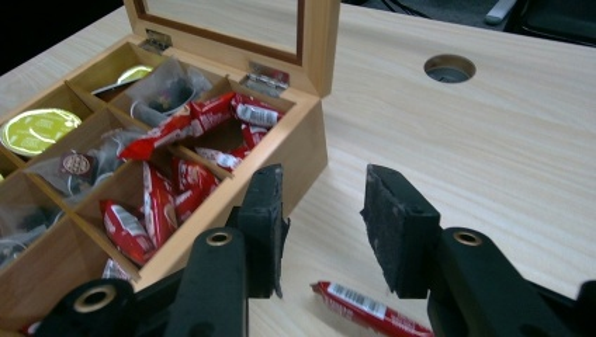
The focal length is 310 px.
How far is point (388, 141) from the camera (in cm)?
27.1
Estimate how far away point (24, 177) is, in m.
0.21
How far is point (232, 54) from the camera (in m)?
0.24
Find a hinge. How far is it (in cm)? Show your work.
Location: (266, 80)
Opposite edges: (262, 91), (271, 68)
Size in pixels = √((271 − 262)² + (91 − 68)²) = 25 px
Real size ≈ 1.9 cm
Distance = focal length × real size / size in pixels = 310 × 1.9 / 25 = 23.6 cm
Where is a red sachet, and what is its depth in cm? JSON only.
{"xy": [359, 308], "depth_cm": 17.2}
